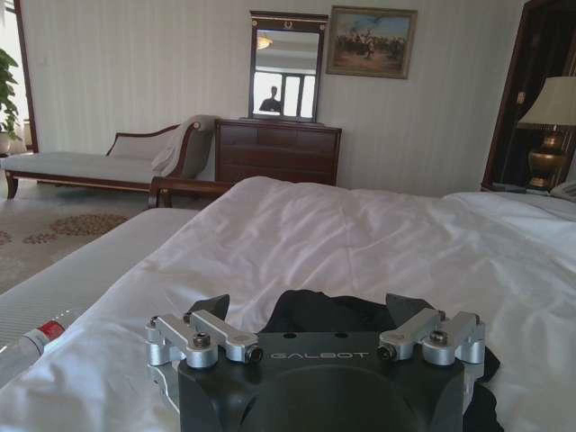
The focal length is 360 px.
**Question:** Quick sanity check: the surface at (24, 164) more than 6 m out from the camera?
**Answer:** no

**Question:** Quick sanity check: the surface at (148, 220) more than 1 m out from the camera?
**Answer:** yes

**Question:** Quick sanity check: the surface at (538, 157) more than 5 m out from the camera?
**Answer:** no

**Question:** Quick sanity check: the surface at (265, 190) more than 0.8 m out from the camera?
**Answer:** yes

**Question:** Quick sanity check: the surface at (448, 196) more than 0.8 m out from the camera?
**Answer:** yes

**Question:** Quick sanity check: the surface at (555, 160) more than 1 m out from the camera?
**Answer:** yes

